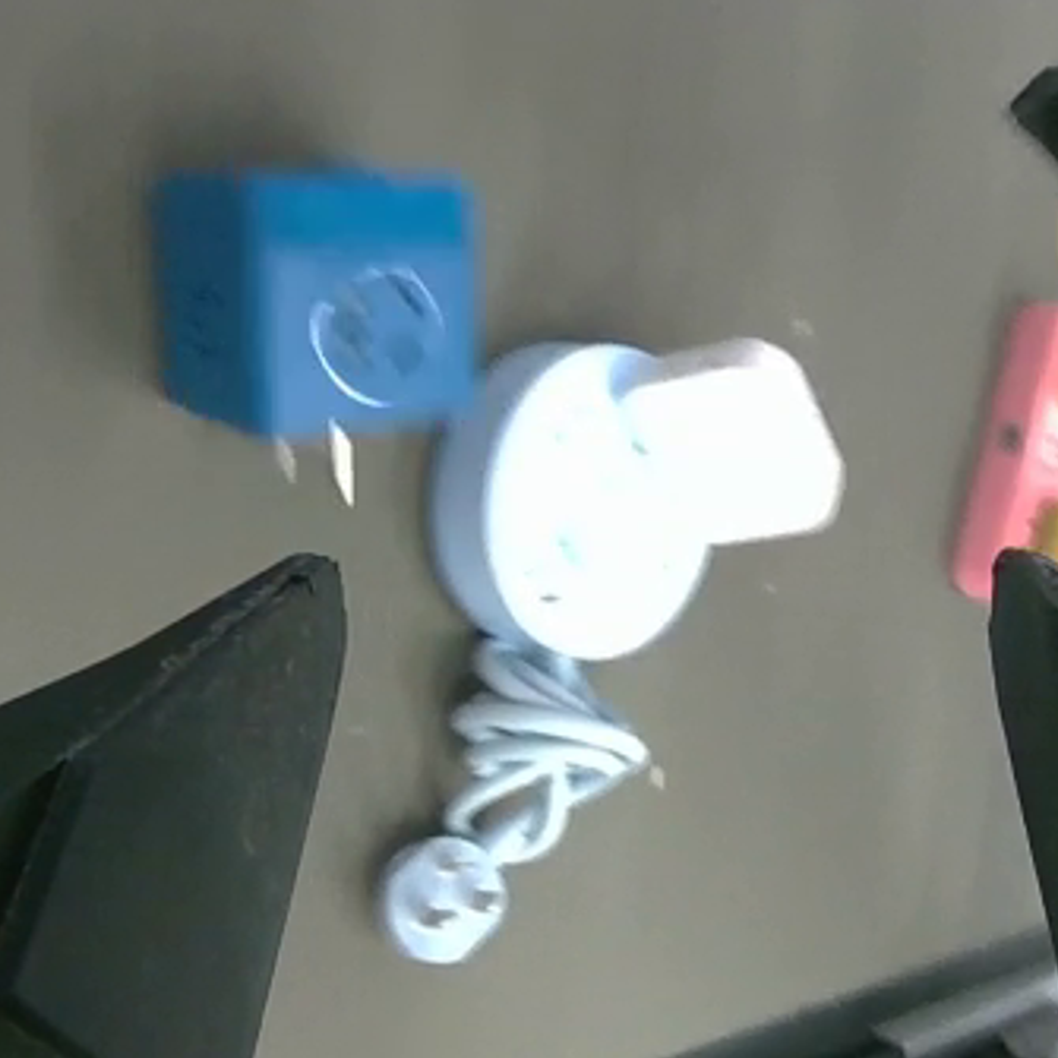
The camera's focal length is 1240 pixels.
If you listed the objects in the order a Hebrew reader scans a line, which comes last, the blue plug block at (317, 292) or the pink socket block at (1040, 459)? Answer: The blue plug block.
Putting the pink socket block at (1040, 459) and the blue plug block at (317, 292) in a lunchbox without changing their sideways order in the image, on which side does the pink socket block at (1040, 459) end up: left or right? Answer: Right.
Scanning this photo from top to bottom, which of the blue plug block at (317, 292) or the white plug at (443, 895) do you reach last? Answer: The white plug.
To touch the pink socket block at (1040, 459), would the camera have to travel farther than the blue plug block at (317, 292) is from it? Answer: Yes.
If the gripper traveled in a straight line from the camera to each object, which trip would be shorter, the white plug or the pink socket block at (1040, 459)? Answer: The white plug.
